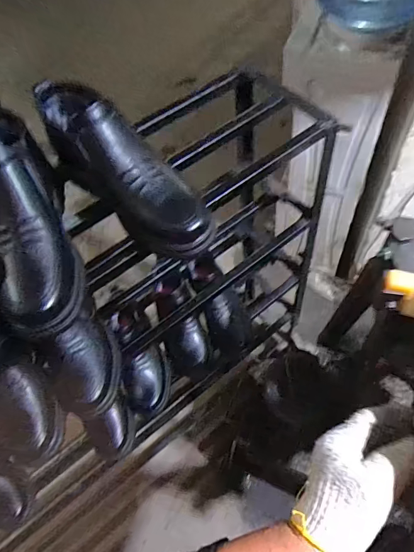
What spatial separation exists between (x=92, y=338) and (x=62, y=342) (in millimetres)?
46

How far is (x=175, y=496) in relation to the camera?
1.270 meters

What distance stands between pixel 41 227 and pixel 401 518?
4.261ft

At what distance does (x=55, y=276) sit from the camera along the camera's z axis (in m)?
0.472

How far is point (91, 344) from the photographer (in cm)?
65.0

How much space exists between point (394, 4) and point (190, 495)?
1463 mm

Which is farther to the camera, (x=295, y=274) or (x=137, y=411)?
(x=295, y=274)

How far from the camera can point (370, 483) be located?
0.304m

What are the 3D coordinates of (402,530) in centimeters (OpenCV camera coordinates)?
(59.3, 77.3, 111.9)

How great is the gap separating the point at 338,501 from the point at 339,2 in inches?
39.03

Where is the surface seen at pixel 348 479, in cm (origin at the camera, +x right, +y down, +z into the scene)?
(11.7, 16.9, 31.1)

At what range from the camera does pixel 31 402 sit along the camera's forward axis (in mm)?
619

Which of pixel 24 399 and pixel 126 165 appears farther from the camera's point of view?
pixel 24 399

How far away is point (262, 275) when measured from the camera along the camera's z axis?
1.279 meters

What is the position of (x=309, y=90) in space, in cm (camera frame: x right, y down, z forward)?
(26.3, -46.9, 98.9)

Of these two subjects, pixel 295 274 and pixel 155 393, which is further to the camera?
pixel 295 274

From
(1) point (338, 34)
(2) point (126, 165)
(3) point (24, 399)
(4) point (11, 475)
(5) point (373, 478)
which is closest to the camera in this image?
(5) point (373, 478)

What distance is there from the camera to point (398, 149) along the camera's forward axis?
3.363ft

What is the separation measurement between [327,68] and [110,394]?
2.916 ft

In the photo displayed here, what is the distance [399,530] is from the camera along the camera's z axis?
112.4 cm

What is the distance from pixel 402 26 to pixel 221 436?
1.282 m

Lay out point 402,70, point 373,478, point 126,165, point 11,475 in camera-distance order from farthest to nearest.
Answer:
1. point 402,70
2. point 11,475
3. point 126,165
4. point 373,478

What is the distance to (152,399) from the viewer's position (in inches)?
32.75
